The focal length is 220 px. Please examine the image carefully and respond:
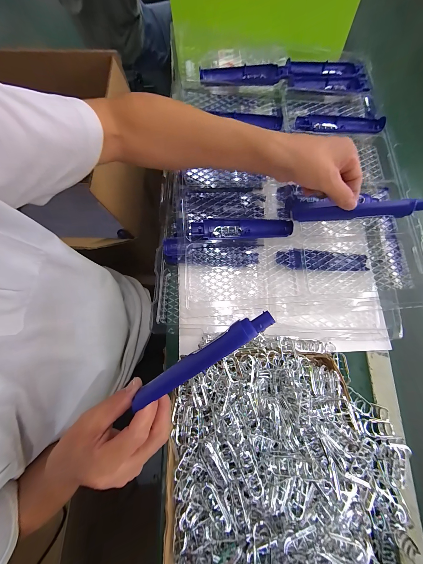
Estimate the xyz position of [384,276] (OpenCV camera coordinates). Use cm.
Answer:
(30.5, -0.9, 37.6)

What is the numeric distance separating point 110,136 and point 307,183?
27.6cm

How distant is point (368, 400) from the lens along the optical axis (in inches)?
13.52

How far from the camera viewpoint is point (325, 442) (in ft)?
0.922

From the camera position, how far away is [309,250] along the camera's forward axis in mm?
394

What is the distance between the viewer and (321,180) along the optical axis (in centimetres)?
28.4

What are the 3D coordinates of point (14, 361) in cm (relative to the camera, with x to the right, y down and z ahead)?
(-24.4, 10.0, 27.3)

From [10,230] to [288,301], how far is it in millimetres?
387

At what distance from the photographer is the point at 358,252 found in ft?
1.273

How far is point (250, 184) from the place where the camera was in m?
0.411

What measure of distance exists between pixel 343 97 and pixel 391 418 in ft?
2.035

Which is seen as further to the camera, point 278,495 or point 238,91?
point 238,91

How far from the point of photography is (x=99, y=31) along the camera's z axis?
89.7 centimetres

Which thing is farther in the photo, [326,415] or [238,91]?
[238,91]

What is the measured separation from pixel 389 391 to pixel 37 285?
56.3cm

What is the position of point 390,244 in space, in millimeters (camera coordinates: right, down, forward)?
(327, -67, 391)

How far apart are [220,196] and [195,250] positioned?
114 mm

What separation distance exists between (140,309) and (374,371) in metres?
0.486

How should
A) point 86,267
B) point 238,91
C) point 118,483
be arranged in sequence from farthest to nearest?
point 238,91
point 86,267
point 118,483

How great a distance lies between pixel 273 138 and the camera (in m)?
0.268

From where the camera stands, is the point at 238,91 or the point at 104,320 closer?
the point at 104,320

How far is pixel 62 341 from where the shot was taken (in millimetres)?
331

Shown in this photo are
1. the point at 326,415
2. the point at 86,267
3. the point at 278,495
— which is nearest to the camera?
the point at 278,495
